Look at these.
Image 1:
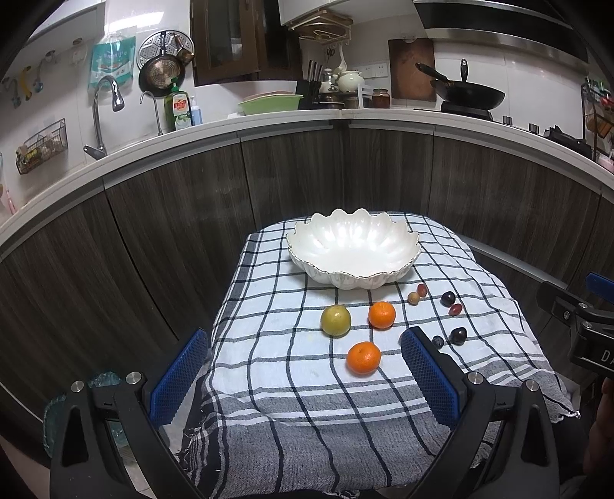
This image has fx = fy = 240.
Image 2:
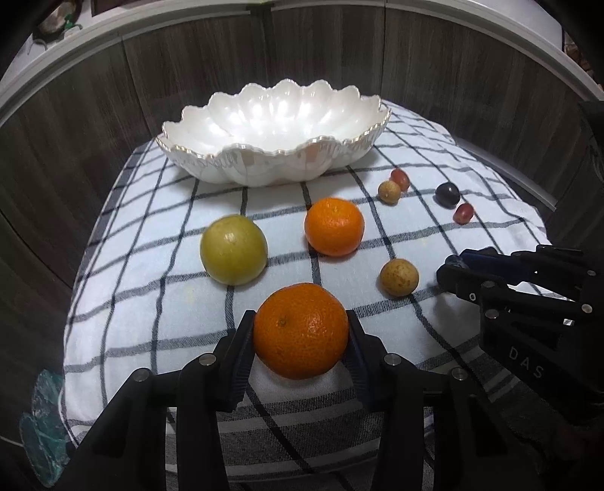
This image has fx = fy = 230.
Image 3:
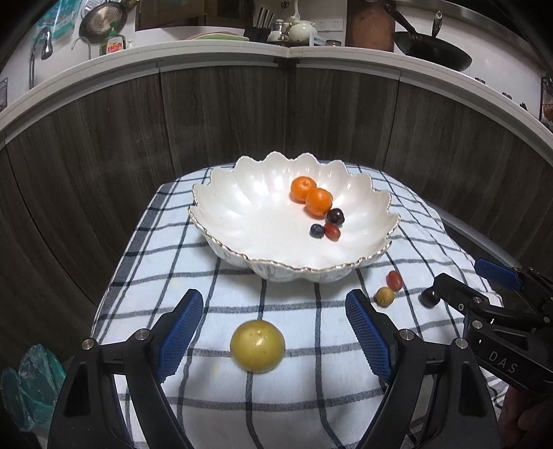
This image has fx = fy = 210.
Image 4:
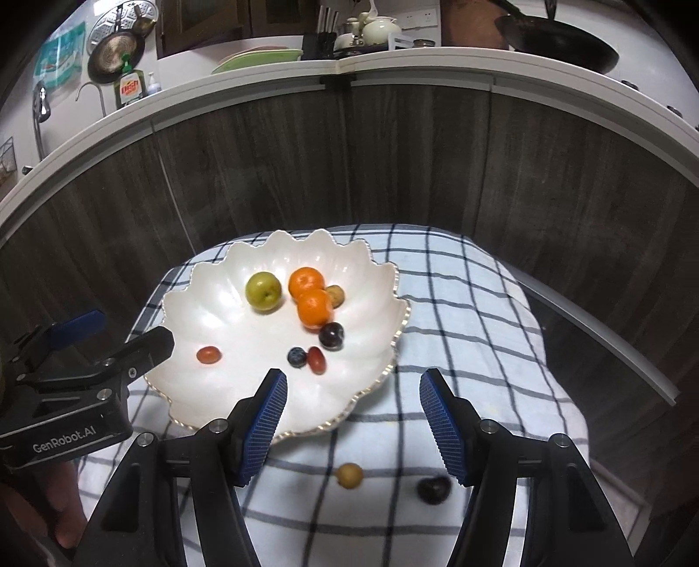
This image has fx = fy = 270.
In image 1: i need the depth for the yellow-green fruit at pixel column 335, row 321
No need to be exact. 338 mm
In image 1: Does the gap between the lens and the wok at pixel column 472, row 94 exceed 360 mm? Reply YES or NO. YES
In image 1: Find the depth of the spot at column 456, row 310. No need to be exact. 344 mm
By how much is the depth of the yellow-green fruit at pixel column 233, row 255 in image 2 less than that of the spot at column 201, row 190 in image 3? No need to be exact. 151 mm
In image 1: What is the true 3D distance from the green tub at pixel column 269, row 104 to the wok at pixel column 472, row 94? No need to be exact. 847 mm
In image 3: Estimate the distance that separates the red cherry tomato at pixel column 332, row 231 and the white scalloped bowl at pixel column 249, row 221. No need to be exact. 126 mm
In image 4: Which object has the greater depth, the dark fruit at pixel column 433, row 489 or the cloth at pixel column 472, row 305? the cloth
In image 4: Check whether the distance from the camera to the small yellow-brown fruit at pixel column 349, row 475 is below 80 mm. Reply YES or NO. NO
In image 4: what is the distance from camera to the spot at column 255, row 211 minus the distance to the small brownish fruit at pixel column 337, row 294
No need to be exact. 251 mm
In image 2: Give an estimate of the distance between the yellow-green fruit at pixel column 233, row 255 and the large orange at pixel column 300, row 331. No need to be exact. 72 mm
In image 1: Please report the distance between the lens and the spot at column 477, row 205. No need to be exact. 569 mm
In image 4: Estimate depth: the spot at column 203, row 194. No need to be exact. 465 mm
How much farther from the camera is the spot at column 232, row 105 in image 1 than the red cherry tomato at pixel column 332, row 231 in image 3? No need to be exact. 700 mm
